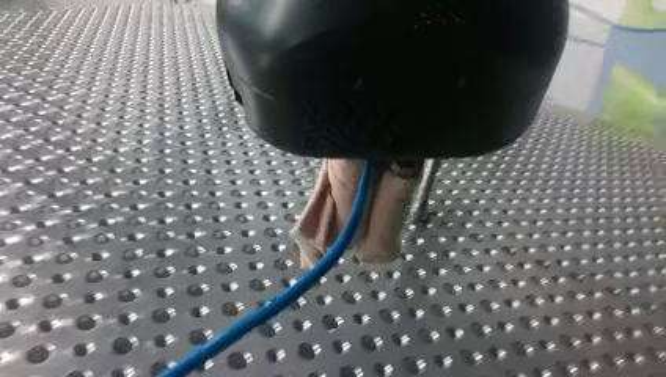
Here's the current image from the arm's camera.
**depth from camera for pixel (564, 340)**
243 millimeters

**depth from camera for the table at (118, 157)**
311 millimeters

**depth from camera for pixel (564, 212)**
354 millimeters

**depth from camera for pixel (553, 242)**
316 millimeters

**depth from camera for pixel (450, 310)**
247 millimeters

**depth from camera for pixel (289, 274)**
244 millimeters

